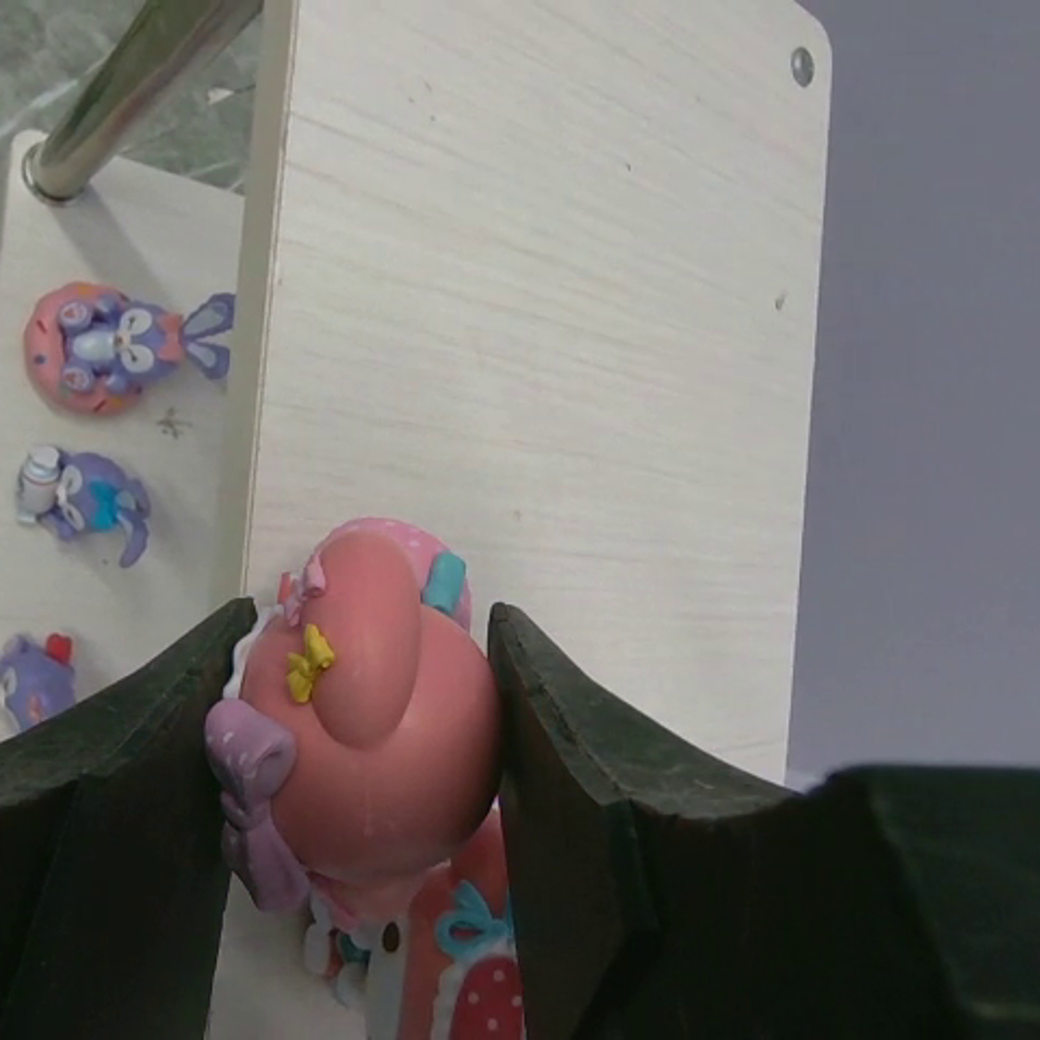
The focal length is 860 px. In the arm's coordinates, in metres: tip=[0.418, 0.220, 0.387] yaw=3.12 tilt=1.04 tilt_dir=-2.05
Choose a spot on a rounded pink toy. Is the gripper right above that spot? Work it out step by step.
Rounded pink toy: at (386, 735)
Spot straight below the gripper: (371, 621)
Offset right in the picture: about -0.020 m
Offset up in the picture: about -0.010 m
Picture right, in the arm's axes = (cos(yaw), sin(yaw)) = (cos(3.12), sin(3.12)) = (-1.000, 0.022)
Picture up, in the arm's axes = (-sin(yaw), cos(yaw)) = (-0.022, -1.000)
Move = offset right * picture right + offset up * picture up = -0.020 * (-1.000, 0.022) + (-0.010) * (-0.022, -1.000) = (0.020, 0.010) m
Goal = tip + move = (0.418, 0.220) + (0.020, 0.010) = (0.438, 0.230) m
Length of the move = sqrt(0.020^2 + 0.010^2) = 0.022 m
Lined up (within 0.02 m)? 0.022 >= 0.02, so no
